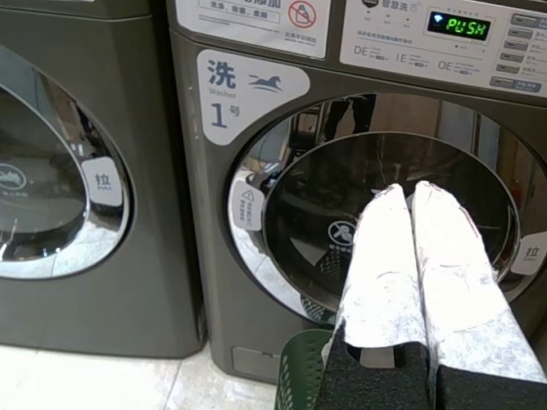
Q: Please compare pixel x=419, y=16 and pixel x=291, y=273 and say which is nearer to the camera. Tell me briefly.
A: Closer: pixel x=419, y=16
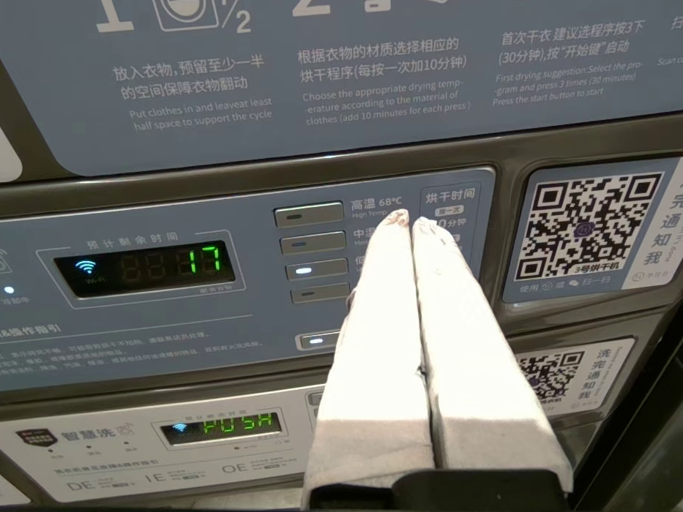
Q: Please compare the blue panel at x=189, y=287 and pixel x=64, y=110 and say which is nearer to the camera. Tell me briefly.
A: Closer: pixel x=64, y=110
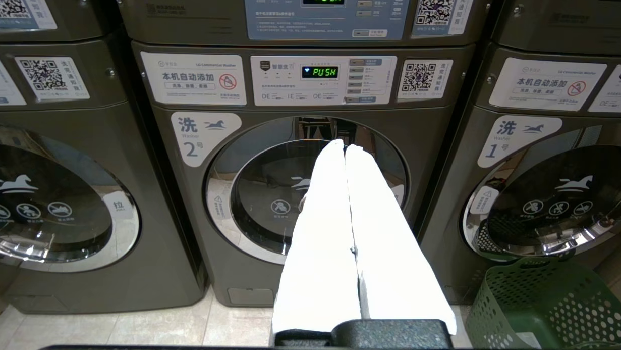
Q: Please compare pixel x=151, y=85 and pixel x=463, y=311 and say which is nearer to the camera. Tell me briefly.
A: Closer: pixel x=151, y=85
